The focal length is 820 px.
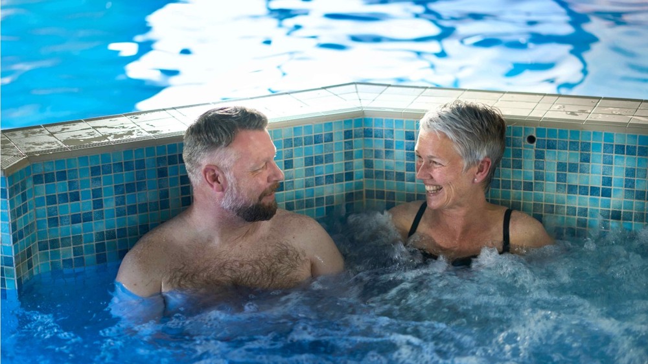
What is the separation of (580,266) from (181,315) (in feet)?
6.00

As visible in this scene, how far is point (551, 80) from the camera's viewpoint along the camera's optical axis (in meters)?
6.88

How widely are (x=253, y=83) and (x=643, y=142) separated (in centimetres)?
363

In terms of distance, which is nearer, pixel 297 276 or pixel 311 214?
pixel 297 276

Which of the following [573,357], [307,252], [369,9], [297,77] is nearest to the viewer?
[573,357]

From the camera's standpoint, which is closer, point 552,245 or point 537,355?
point 537,355

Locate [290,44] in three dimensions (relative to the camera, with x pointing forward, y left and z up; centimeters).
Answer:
(783, 32, 132)

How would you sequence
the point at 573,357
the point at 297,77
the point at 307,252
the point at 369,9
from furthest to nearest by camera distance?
the point at 369,9, the point at 297,77, the point at 307,252, the point at 573,357

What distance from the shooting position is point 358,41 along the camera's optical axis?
784 centimetres

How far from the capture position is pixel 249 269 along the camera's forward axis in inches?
140

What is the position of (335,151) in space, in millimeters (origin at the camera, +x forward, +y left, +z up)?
(4211, -62, 156)

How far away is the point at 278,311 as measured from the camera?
3.42m

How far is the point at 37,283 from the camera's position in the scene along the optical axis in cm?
364

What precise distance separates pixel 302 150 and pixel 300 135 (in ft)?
0.27

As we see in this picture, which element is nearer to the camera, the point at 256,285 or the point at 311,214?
the point at 256,285

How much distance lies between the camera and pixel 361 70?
6.99 m

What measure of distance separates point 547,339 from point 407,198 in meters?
1.30

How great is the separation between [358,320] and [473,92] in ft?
5.54

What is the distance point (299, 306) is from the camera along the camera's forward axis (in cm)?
346

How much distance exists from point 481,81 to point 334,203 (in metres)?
3.03

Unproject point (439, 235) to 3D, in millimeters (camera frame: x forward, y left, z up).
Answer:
(3922, -556, -257)

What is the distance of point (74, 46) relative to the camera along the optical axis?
7855 millimetres

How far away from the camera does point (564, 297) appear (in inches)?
138
